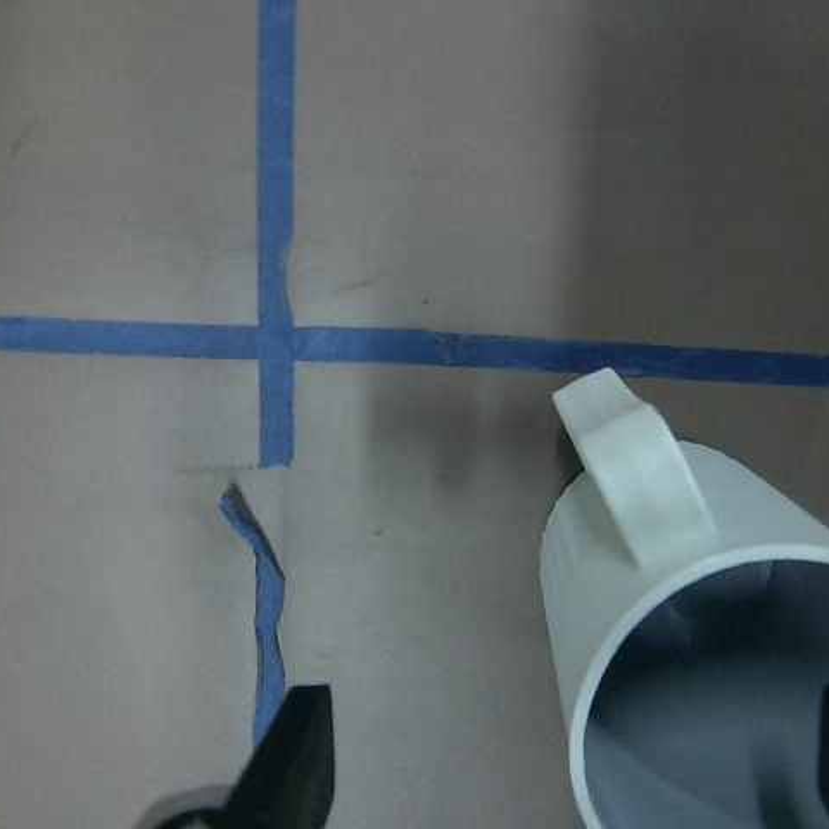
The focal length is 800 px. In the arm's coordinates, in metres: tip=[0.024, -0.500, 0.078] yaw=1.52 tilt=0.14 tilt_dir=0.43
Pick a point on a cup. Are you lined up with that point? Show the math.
Cup: pixel (705, 605)
Going straight down, the gripper lands at: (570, 704)
Gap right in the image ≈ 0.052 m
Gap up in the image ≈ -0.019 m (as if seen from straight overhead; perspective puts the point's pixel above the landing spot)
Image right, in the arm's axes = (cos(yaw), sin(yaw)) = (cos(1.52), sin(1.52)) = (0.051, 0.999)
Image up, in the arm's axes = (-sin(yaw), cos(yaw)) = (-0.999, 0.051)
Move = gap right × image right + gap up × image up = 0.052 × (0.051, 0.999) + (-0.019) × (-0.999, 0.051) = (0.022, 0.051) m
Goal = tip + move = (0.024, -0.500) + (0.022, 0.051) = (0.046, -0.449) m
Distance to move = √(0.022² + 0.051²) = 0.056 m
Lined up (within 0.02 m)? 0.056 ≥ 0.02, so no
